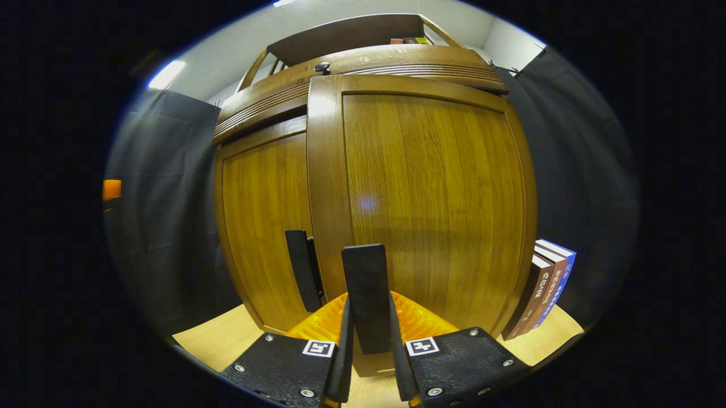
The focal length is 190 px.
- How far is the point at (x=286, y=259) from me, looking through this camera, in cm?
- 26.8cm
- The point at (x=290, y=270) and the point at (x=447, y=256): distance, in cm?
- 24.0cm
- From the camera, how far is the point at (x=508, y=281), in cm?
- 19.0cm
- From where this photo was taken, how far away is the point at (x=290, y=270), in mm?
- 269mm
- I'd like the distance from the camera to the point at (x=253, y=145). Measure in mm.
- 258mm
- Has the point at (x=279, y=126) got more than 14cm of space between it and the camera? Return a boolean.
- true
